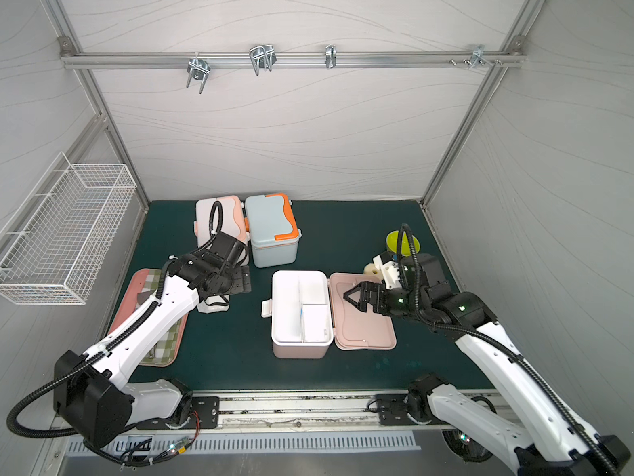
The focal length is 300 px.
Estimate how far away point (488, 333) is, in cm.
47.9
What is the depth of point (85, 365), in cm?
39.7
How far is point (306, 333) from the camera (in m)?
0.78
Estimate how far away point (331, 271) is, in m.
0.88
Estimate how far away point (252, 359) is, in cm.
84.2
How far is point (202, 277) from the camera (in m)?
0.53
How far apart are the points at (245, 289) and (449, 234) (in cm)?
90.3
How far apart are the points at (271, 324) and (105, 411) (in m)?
0.44
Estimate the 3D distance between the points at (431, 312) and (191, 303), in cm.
42.7
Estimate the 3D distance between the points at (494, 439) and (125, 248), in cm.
118.4
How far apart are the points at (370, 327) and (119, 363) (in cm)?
62.6
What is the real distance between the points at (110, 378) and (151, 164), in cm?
88.4
